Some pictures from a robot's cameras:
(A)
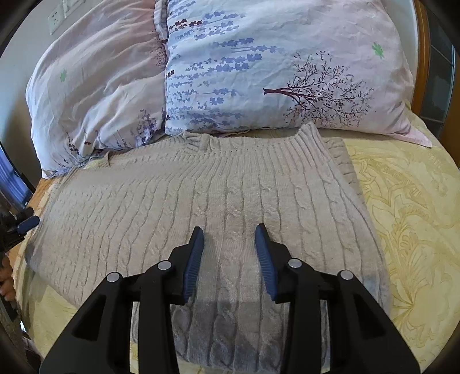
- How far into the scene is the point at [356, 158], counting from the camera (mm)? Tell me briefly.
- Approximately 174mm.
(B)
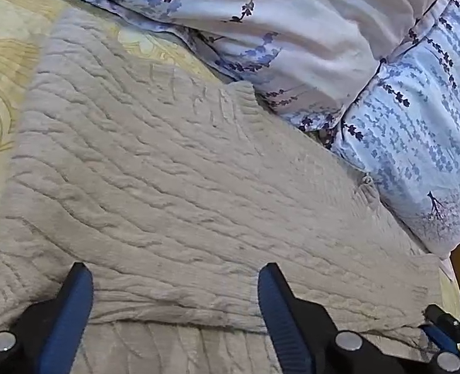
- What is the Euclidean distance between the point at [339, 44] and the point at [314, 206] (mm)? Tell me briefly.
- Around 144mm.
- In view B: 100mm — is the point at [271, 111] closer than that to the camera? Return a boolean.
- false
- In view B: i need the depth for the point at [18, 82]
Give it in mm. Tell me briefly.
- Estimated at 148mm.
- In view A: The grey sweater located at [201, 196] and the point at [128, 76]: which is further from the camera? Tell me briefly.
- Farther: the point at [128, 76]
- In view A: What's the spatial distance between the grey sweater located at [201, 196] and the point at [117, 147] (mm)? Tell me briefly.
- Around 231mm.
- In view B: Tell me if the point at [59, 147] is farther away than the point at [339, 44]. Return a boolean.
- false
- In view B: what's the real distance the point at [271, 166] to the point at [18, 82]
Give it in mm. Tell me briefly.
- About 179mm apart.
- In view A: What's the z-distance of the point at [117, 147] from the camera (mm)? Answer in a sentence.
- It's about 275mm away.
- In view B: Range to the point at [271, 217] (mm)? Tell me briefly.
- Somewhere near 218mm.
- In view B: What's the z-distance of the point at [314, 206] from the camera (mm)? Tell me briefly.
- Around 286mm.
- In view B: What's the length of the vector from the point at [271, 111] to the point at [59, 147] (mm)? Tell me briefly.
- About 240mm.
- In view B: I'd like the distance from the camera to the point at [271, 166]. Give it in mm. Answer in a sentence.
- It's 264mm away.
